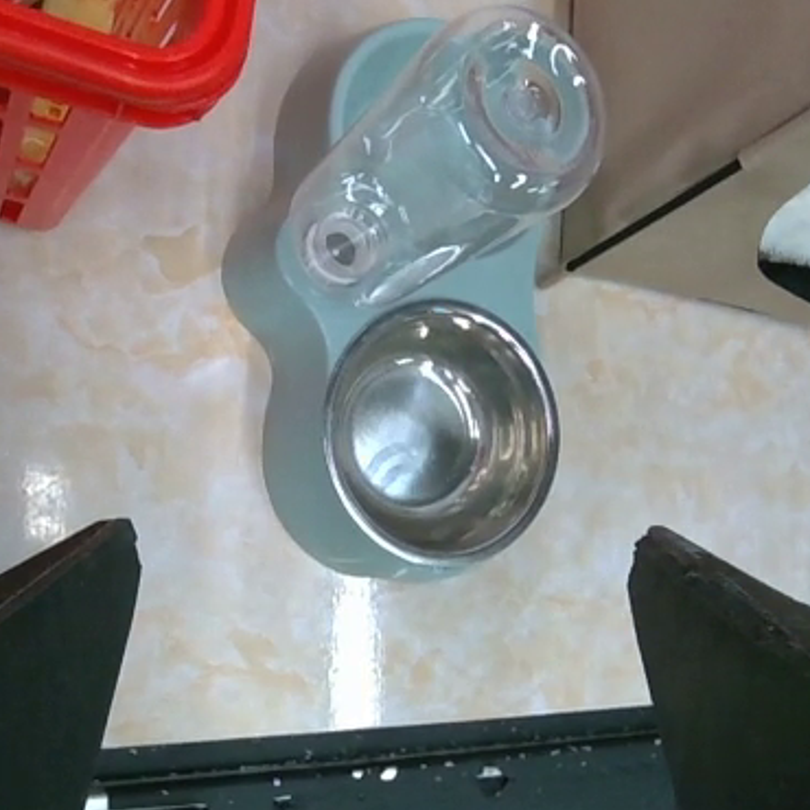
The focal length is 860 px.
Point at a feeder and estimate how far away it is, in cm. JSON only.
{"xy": [318, 482], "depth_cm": 41.2}
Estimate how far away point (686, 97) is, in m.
0.444
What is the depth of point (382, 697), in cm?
46.3
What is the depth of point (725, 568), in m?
0.121
